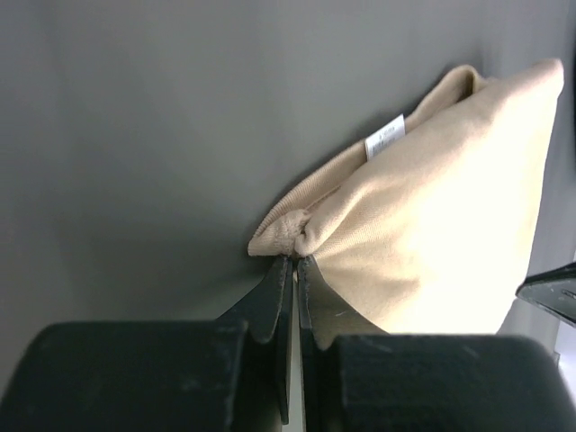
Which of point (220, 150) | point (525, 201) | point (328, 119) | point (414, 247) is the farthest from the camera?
point (525, 201)

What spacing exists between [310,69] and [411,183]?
7.1 cm

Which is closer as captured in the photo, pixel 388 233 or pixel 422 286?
pixel 388 233

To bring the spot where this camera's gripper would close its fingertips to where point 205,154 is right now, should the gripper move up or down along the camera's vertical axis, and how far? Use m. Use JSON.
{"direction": "up", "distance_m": 0.040}

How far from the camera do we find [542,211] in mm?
424

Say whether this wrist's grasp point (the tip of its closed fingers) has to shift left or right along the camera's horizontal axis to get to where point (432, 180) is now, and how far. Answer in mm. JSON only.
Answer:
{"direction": "right", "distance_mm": 69}

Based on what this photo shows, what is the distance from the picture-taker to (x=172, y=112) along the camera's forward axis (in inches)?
4.30

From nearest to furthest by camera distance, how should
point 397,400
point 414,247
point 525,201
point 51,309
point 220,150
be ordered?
point 397,400 < point 51,309 < point 220,150 < point 414,247 < point 525,201

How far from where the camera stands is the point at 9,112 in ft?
0.27

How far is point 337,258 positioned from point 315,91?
0.07 m

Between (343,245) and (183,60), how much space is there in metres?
0.10

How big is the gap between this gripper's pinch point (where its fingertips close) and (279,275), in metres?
0.04

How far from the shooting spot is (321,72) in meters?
0.15

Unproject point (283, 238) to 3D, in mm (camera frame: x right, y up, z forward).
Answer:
(-4, -8, 140)

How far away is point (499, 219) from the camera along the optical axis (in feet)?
0.79

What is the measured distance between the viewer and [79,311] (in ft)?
0.33

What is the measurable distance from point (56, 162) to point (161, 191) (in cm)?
2.9

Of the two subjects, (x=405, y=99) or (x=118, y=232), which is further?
(x=405, y=99)

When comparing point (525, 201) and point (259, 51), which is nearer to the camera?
point (259, 51)

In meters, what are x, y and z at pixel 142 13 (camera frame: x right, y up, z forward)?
(-0.042, 0.058, 0.098)

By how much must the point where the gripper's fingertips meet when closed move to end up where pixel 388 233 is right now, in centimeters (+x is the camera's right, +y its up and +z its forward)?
(4.5, 1.1, 1.9)

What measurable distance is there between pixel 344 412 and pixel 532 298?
374mm

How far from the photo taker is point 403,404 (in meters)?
0.03

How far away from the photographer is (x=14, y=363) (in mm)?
94

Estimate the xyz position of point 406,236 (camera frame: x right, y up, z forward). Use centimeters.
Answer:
(5.7, -1.0, 17.6)

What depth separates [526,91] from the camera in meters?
0.20

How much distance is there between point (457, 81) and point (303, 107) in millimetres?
123
